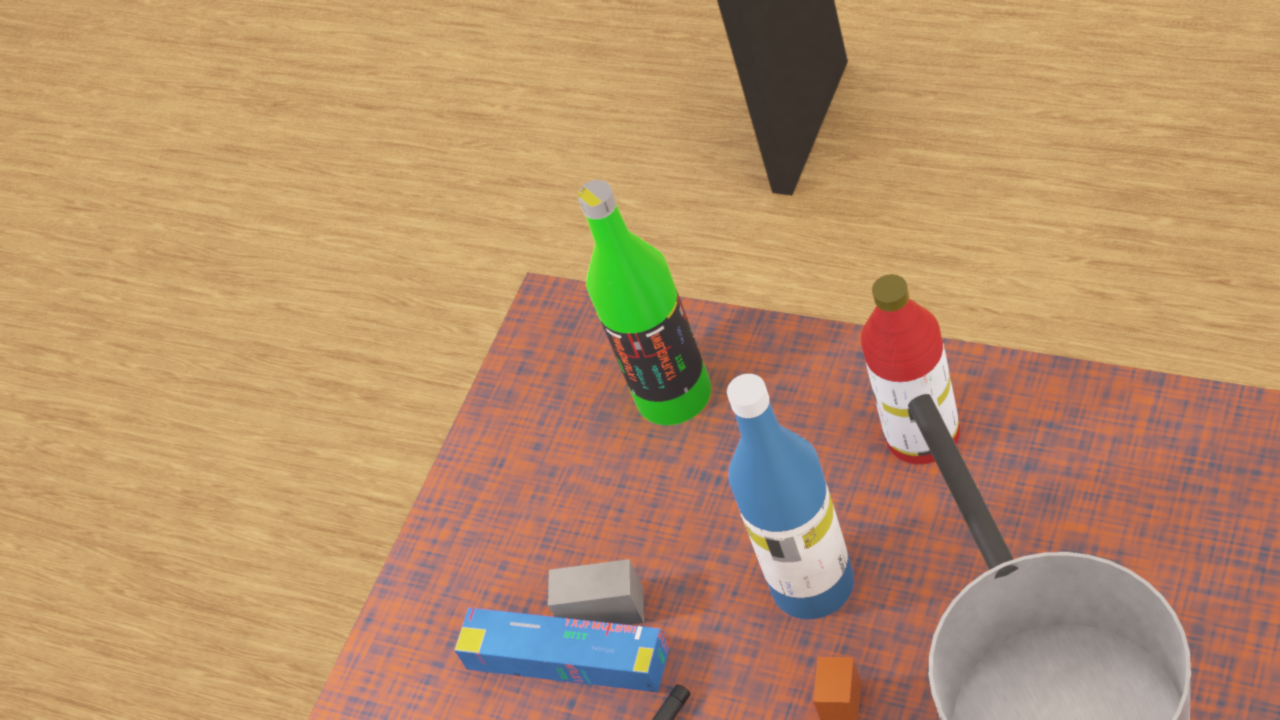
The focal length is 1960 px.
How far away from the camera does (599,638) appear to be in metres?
1.728

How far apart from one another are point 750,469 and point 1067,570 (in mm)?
273

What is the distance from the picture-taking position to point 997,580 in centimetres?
159.8

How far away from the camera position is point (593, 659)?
1.717 m

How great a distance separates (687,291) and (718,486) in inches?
52.82

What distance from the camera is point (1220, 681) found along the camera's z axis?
63.27 inches

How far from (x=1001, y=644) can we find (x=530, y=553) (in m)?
0.451

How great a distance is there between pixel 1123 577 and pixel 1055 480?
200 mm

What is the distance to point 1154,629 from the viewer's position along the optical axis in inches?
62.51

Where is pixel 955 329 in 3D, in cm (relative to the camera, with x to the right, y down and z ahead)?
(48.1, -4.6, 298.9)

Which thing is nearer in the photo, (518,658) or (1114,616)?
(1114,616)

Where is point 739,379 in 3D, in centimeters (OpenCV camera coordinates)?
(7.8, 1.5, 152.8)

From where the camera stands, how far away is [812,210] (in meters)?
3.198

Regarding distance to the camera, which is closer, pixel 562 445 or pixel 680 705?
pixel 680 705

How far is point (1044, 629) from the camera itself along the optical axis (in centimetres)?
166.8

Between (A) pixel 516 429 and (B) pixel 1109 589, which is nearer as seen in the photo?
(B) pixel 1109 589

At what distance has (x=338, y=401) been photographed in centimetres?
320.1

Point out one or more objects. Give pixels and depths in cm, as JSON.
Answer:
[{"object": "bottle", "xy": [906, 367], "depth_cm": 168.0}]
